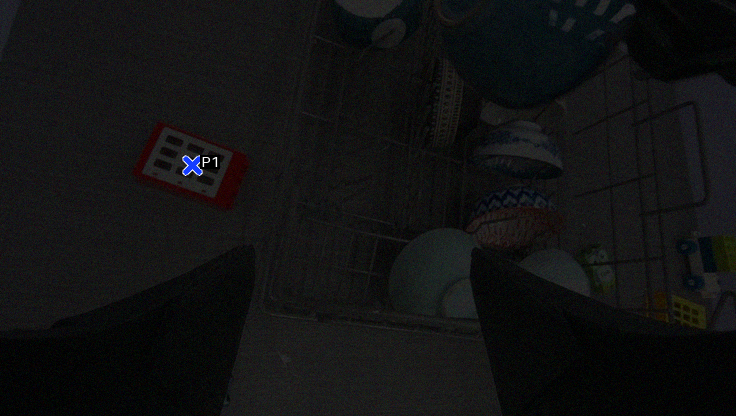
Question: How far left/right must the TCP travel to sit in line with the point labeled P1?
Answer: 7.1 inches to the left.

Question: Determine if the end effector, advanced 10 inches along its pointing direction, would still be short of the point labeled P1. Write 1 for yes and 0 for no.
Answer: 0

